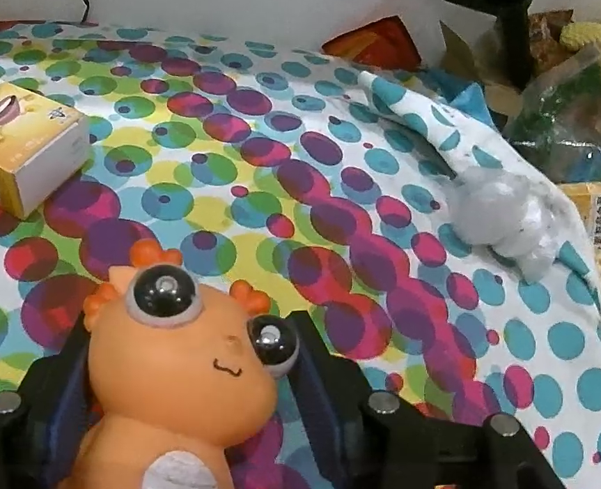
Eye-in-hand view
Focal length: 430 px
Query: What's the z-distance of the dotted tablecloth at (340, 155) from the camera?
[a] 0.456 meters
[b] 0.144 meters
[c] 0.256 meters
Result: c
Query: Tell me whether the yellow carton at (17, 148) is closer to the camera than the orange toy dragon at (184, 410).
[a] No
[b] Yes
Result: a
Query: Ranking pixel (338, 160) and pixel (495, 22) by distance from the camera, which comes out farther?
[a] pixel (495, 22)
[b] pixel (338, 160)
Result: a
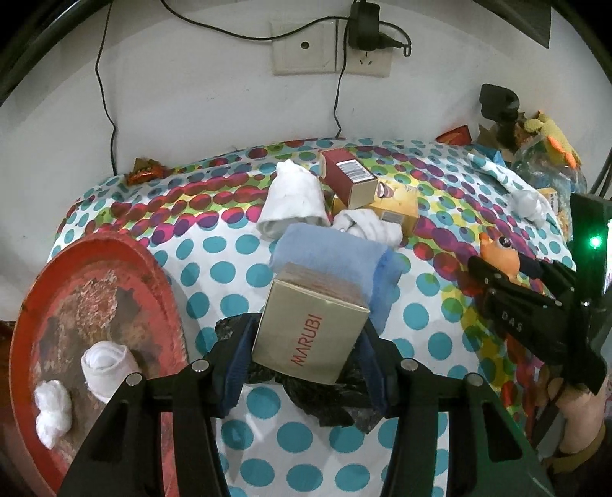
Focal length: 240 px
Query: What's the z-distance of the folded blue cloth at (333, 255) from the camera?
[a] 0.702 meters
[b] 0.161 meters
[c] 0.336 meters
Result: b
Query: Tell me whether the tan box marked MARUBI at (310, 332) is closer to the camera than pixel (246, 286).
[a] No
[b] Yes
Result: b
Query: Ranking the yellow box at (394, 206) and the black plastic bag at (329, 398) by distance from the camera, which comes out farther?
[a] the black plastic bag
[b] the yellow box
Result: b
